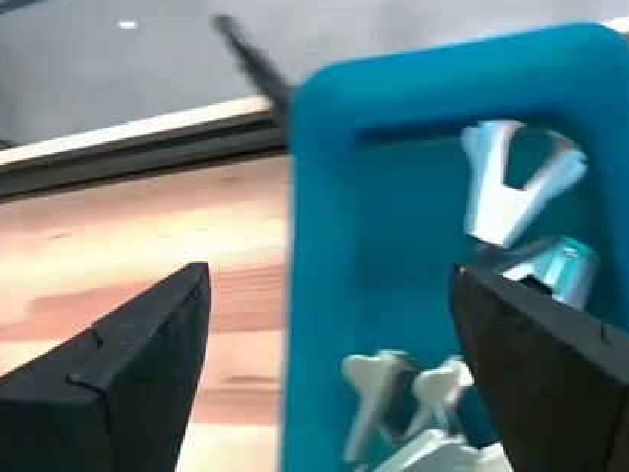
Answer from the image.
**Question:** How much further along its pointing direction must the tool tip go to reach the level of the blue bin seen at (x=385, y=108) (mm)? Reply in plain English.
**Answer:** Close to 137 mm.

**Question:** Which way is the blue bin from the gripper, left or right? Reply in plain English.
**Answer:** I'd say right.

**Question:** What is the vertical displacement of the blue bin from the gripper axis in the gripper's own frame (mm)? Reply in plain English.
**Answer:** Should be 13 mm up.

